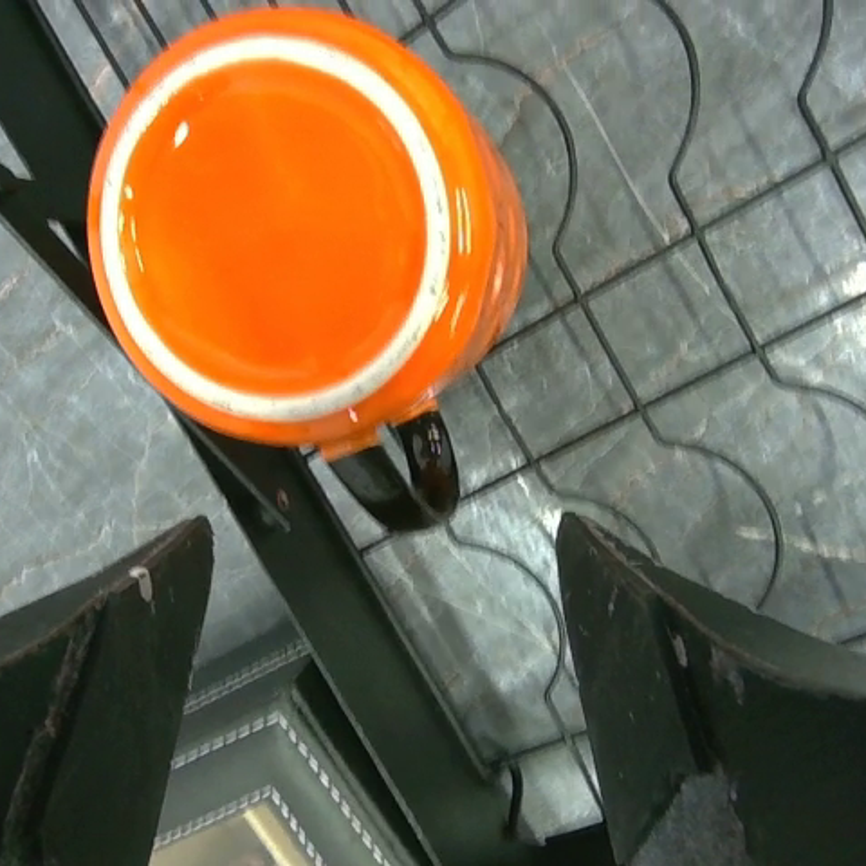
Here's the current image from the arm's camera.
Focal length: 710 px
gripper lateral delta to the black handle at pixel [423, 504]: right: 0.010 metres
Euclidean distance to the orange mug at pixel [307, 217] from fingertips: 0.063 metres
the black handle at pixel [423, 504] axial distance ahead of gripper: 0.015 metres
